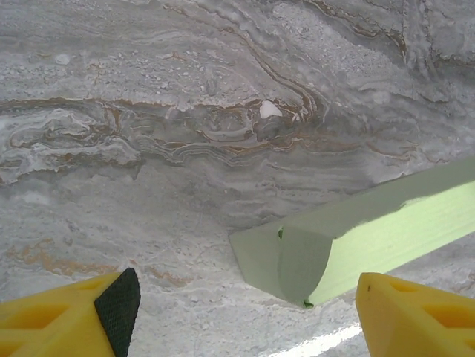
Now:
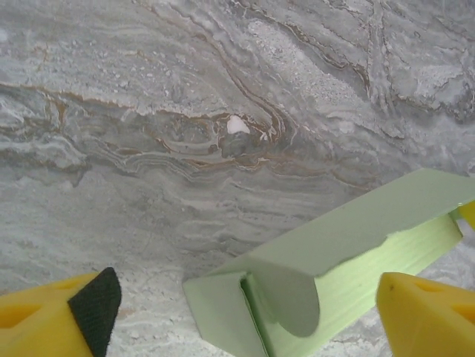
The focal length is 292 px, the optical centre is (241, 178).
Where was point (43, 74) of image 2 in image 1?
[99, 87]
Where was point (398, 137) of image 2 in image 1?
[441, 100]
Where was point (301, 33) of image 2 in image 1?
[328, 7]
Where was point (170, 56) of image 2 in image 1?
[202, 53]
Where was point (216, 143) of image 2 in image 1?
[251, 129]
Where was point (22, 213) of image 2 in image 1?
[97, 204]
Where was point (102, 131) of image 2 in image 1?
[150, 129]
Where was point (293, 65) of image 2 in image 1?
[321, 42]
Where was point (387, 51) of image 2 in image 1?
[426, 9]
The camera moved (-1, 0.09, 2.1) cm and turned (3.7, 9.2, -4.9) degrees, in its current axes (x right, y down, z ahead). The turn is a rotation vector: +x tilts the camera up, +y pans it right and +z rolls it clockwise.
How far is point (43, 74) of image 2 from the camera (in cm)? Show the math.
In image 1: (99, 87)
Lens distortion: small
Without the rotation = (99, 87) rotated by (-3.7, -9.2, 4.9) degrees = (48, 85)
Parallax in y = 85 - 74 = 11 px
Pixels from centre = 85 - 178 = -93 px
Depth = (focal length * move down - pixels from centre * move ahead) / parallax = (292 * 0.09 - (-93) * 2.1) / 11 = (26.28 - (-195.3)) / 11 = 221.58 / 11 = 20.1 cm
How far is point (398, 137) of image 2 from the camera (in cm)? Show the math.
In image 1: (441, 100)
Lens distortion: small
Without the rotation = (441, 100) rotated by (-3.7, -9.2, 4.9) degrees = (381, 140)
Parallax in x = 381 - 398 = -17 px
Pixels from centre = 381 - 241 = 140 px
Depth = (focal length * move right - pixels from centre * move ahead) / parallax = (292 * (-1) - 140 * 2.1) / (-17) = (-292 - 294) / (-17) = -586 / (-17) = 34.5 cm
